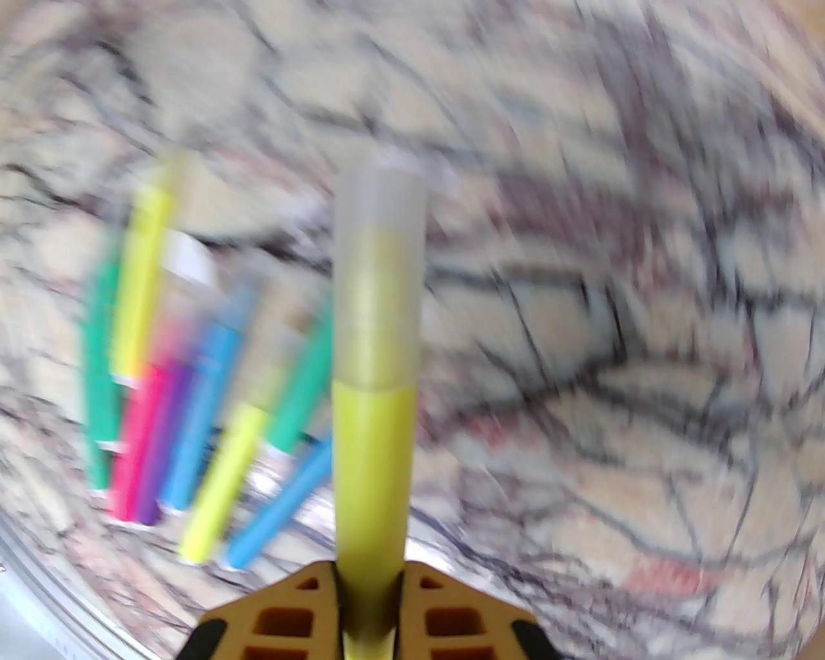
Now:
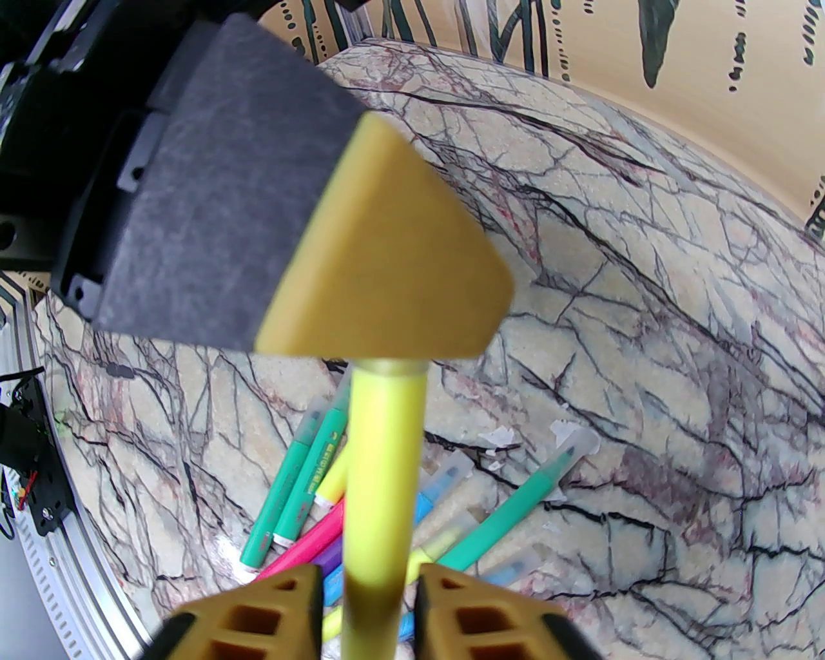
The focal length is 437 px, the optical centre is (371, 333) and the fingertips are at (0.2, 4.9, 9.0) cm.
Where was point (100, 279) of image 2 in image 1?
out of view
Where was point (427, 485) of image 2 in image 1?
[225, 312]
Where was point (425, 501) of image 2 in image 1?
[223, 331]
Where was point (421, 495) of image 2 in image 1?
[222, 327]
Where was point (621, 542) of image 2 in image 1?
[540, 312]
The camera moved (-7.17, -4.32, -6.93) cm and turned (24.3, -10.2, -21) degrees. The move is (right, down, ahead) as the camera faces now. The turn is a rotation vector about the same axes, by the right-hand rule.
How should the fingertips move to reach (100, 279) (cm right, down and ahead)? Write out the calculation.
In image 1: out of view, so can't triangulate
Estimated depth ≈ 7.2 cm
Right of the camera ≈ -5.3 cm
Down from the camera ≈ -1.1 cm
From the fingertips = (right, down, depth) − fingertips = (-5.3, -1.1, 7.2) − (0.2, 4.9, 9.0) = (-5.5, -6.0, -1.8) cm
Between the fingers? no
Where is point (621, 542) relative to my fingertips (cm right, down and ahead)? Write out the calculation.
In image 1: (540, 312)
Lens distortion: too large to triangulate
Estimated depth ≈ 20.6 cm
Right of the camera ≈ 15.3 cm
Down from the camera ≈ 12.8 cm
From the fingertips = (right, down, depth) − fingertips = (15.3, 12.8, 20.6) − (0.2, 4.9, 9.0) = (15.1, 7.9, 11.6) cm
Between the fingers? no
